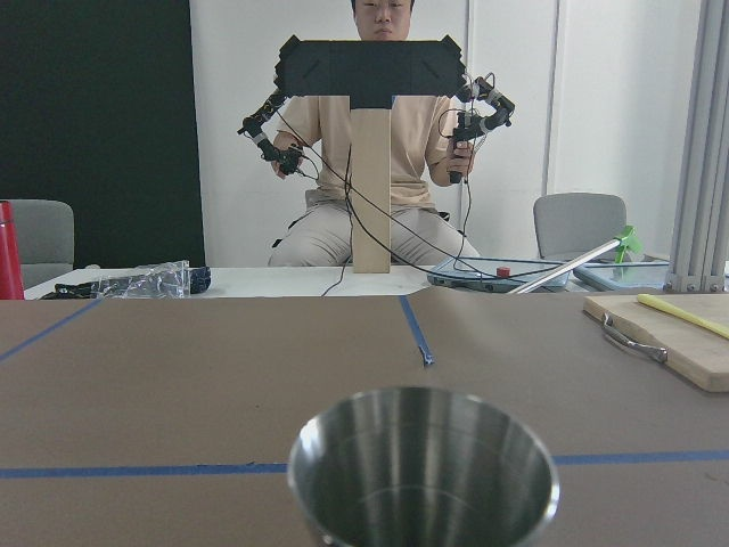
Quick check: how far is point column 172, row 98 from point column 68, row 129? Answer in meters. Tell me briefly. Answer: Around 0.47 meters.
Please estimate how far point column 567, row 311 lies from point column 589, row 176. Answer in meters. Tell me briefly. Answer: About 2.22 meters apart.
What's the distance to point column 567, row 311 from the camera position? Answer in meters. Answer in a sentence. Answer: I'd estimate 0.64 meters.
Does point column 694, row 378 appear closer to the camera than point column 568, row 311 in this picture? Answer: yes
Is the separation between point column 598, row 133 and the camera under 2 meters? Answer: no
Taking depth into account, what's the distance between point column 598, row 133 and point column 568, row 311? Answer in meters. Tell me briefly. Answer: ~2.25 meters
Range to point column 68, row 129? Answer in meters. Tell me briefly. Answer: Roughly 2.30 meters from the viewpoint.
